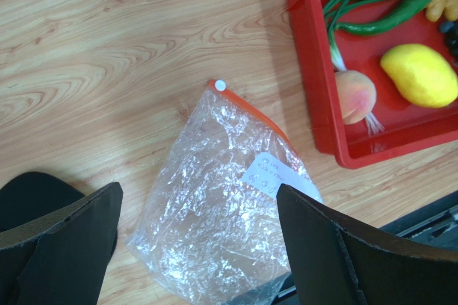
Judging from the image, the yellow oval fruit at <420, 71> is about 4.4 inches long.
